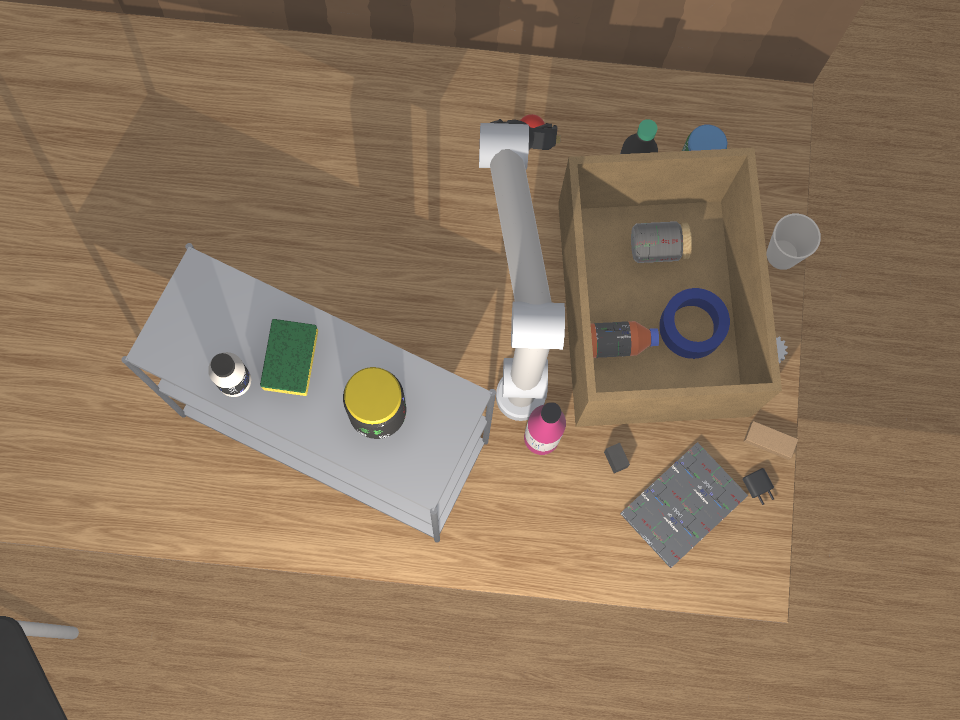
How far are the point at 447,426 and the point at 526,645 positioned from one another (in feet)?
4.26

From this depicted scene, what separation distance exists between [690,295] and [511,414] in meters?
0.37

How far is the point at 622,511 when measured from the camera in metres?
2.22

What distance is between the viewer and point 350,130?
2.38 m

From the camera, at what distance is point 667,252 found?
227.9cm

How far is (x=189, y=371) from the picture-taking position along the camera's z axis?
1.85m

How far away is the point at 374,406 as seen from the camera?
1732 millimetres

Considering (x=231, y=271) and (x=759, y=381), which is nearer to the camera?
(x=231, y=271)

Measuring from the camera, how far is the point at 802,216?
7.390 ft

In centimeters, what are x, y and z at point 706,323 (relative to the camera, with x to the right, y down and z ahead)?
(39.1, -6.3, 231.0)

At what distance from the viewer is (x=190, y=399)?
2.05 meters

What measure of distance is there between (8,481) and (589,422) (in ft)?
3.19

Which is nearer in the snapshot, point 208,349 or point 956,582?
point 208,349

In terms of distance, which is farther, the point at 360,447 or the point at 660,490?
the point at 660,490

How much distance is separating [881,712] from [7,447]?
195.6cm

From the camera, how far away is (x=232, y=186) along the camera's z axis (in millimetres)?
2352

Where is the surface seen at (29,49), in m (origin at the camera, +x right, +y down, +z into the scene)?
(-0.809, -0.558, 2.403)
